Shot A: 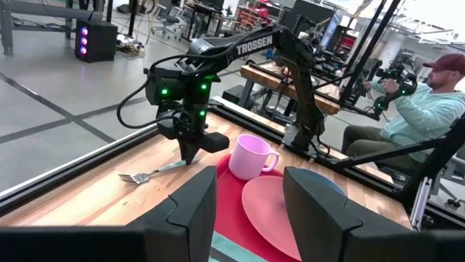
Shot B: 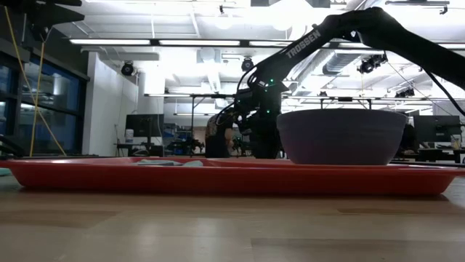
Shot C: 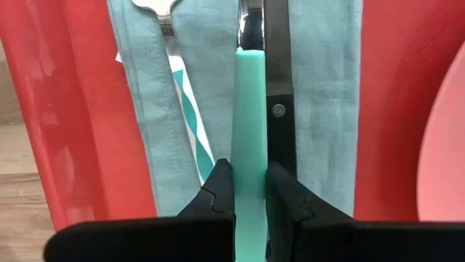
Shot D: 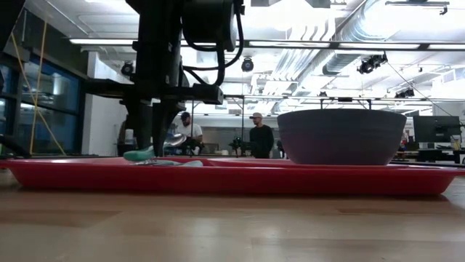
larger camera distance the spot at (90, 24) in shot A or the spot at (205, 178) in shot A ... the spot at (90, 24) in shot A
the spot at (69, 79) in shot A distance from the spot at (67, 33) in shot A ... 1.24 m
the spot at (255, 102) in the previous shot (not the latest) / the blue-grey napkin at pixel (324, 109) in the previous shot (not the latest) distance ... 0.06 m
